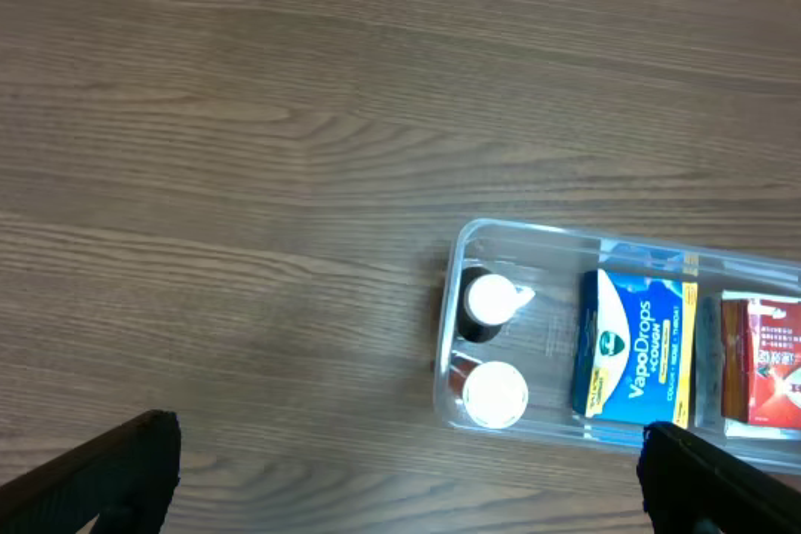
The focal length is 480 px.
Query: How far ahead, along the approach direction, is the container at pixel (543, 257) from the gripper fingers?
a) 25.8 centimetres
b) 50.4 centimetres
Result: a
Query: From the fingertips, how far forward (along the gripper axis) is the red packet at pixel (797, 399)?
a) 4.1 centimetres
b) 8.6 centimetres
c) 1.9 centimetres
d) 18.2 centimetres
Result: d
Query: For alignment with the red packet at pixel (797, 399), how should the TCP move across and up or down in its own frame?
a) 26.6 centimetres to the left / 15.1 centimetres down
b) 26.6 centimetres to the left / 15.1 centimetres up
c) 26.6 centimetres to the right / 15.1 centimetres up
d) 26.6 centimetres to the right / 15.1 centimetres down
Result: d
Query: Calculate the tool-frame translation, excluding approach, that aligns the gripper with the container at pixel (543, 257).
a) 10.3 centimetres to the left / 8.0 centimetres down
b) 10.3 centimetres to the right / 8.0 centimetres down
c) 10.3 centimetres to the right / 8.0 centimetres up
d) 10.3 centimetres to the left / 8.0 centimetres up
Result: b
